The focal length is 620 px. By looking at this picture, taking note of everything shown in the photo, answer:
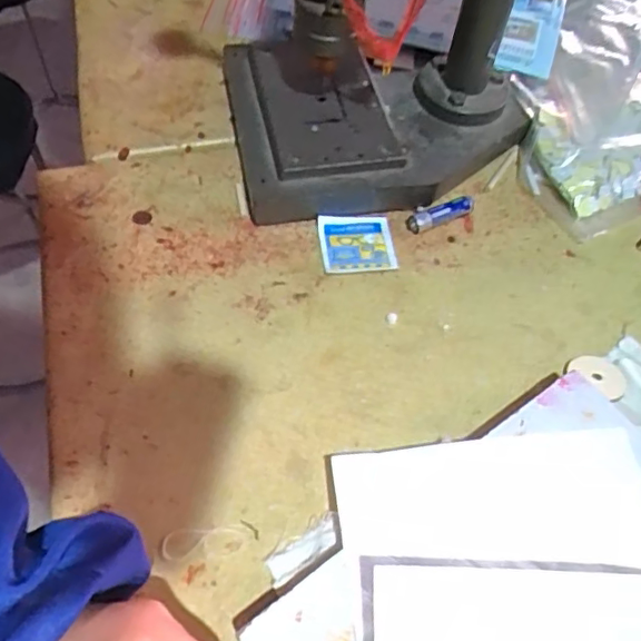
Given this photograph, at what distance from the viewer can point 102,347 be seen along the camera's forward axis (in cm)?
36.7

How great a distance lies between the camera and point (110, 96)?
49.9cm

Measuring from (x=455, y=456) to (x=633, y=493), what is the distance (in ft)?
0.296

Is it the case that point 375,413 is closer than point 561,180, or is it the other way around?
point 375,413

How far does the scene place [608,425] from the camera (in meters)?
0.339

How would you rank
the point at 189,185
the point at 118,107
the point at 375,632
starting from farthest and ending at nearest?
the point at 118,107, the point at 189,185, the point at 375,632

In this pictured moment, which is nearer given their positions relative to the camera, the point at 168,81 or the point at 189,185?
the point at 189,185

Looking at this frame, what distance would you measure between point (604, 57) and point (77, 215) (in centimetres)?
42.8

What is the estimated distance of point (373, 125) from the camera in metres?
0.440

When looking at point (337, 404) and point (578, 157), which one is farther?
point (578, 157)

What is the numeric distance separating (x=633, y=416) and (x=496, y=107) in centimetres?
24.8

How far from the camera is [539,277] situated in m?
0.416

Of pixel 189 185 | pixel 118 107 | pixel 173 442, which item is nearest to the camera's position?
pixel 173 442

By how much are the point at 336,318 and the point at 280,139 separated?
13.1 cm

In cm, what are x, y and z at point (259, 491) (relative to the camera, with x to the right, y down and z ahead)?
(-3.2, 9.1, 32.9)

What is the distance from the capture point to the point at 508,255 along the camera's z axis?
1.404 ft

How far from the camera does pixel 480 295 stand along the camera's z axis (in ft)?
1.342

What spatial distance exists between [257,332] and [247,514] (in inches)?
4.42

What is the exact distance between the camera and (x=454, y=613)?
27.9 centimetres

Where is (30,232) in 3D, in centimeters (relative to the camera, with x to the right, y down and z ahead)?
(-58.9, -18.0, 126.0)

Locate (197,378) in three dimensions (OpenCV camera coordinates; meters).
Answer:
(-0.072, 0.034, 0.361)

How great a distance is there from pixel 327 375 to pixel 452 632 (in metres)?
0.151

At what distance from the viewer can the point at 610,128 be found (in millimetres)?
469
